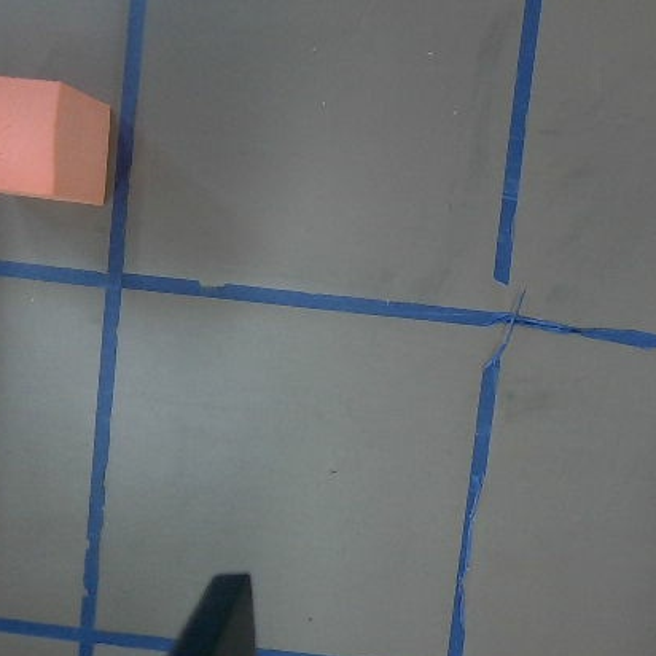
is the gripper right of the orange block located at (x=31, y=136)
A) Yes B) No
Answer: A
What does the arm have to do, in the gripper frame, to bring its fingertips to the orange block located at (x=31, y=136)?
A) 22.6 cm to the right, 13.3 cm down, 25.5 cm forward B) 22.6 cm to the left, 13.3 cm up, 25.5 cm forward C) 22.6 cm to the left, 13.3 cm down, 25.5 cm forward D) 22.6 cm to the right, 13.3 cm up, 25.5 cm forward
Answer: B
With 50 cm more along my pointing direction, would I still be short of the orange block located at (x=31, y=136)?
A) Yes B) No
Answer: B
